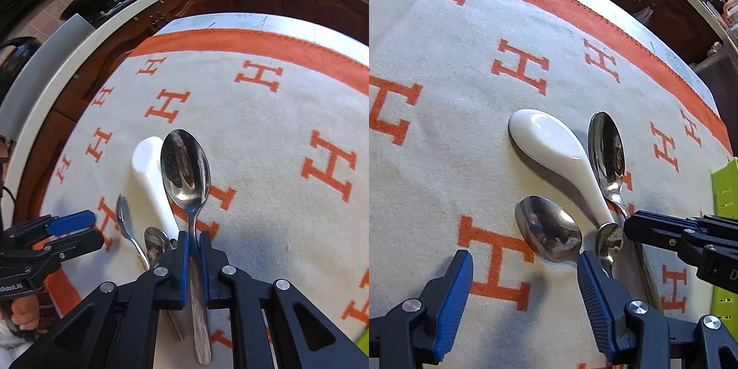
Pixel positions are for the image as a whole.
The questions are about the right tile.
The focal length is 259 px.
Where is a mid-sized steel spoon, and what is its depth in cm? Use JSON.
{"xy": [548, 229], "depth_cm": 14.6}
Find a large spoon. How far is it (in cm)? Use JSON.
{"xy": [605, 147], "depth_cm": 17.4}
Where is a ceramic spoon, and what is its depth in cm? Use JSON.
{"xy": [548, 147], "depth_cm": 15.5}
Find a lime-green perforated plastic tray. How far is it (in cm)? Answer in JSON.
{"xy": [733, 193], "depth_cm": 25.1}
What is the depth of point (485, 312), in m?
0.126
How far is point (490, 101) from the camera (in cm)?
16.4
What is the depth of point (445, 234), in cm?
12.9
